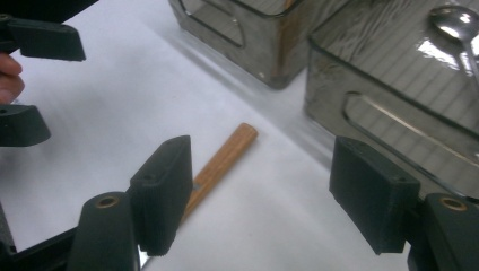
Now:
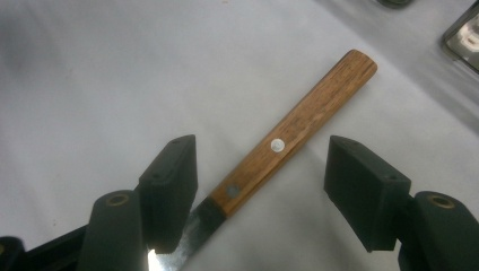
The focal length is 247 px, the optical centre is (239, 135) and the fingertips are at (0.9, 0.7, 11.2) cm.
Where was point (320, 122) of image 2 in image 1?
[222, 170]
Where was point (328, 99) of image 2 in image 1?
[226, 156]
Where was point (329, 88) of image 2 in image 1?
[227, 148]
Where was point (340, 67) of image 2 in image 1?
[234, 134]
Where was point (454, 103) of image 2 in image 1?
[312, 148]
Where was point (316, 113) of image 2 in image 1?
[219, 165]
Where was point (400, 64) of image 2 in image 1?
[280, 126]
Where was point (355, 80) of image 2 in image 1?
[242, 142]
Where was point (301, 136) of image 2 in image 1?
[209, 180]
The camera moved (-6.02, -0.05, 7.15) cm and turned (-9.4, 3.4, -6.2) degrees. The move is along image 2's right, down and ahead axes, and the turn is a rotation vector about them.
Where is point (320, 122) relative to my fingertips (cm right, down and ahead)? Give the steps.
In image 1: (222, 170)
Lens distortion: small
Corrected for the turn = (222, 170) rotated by (9.4, -3.4, 6.2) degrees = (206, 127)
Disparity in x = 206 − 320 = -114 px
Pixels from centre = 206 − 239 = -33 px
Depth = (focal length × move right − pixels from centre × move ahead) / disparity = (247 × (-6.02) − (-33) × 7.15) / (-114) = (-1486.94 − (-235.95)) / (-114) = -1250.99 / (-114) = 11.0 cm
Right of the camera = (x − centre x) × depth / focal length = (320 − 239) × 11.0 / 247 = 3.6 cm
Down from the camera = (y − centre y) × depth / focal length = (122 − 135) × 11.0 / 247 = -0.6 cm
Offset = (right, down, depth) − fingertips = (3.6, -0.6, 11.0) − (0.9, 0.7, 11.2) = (2.7, -1.3, -0.2) cm
Is that point where the fingertips would close? maybe
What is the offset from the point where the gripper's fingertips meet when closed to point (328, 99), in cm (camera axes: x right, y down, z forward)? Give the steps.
In image 1: (226, 156)
Lens distortion: small
Corrected for the turn = (226, 156) rotated by (9.4, -3.4, 6.2) degrees = (211, 113)
Disparity in x = 211 − 328 = -117 px
Pixels from centre = 211 − 239 = -28 px
Depth = (focal length × move right − pixels from centre × move ahead) / disparity = (247 × (-6.02) − (-28) × 7.15) / (-117) = (-1486.94 − (-200.2)) / (-117) = -1286.74 / (-117) = 11.0 cm
Right of the camera = (x − centre x) × depth / focal length = (328 − 239) × 11.0 / 247 = 4.0 cm
Down from the camera = (y − centre y) × depth / focal length = (99 − 135) × 11.0 / 247 = -1.6 cm
Offset = (right, down, depth) − fingertips = (4.0, -1.6, 11.0) − (0.9, 0.7, 11.2) = (3.1, -2.3, -0.2) cm
Is that point where the fingertips would close? no
